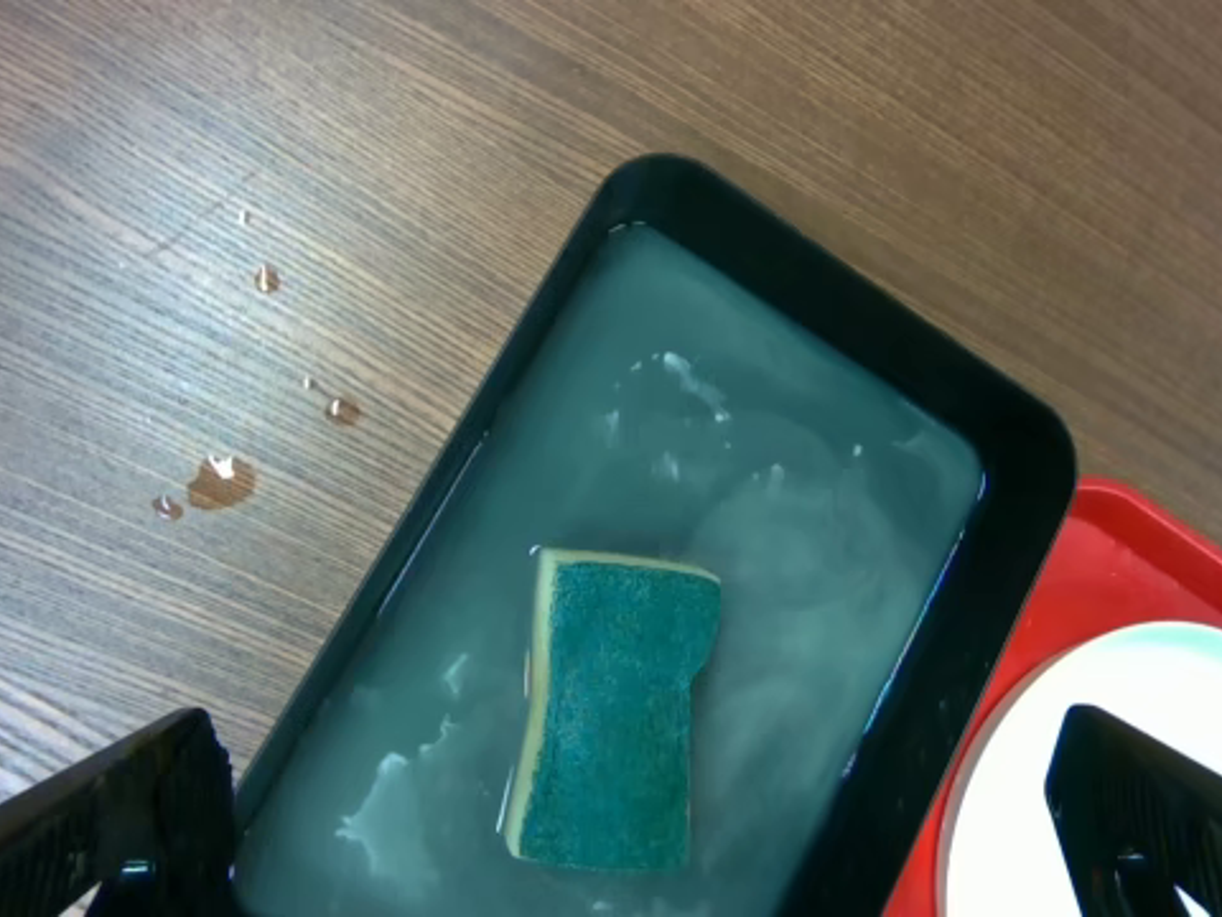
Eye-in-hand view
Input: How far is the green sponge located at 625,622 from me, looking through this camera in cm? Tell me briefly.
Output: 24.9 cm or so.
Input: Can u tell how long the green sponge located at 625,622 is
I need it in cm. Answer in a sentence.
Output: I'd say 9.1 cm.
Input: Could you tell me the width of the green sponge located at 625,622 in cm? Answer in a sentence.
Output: It measures about 4.9 cm.
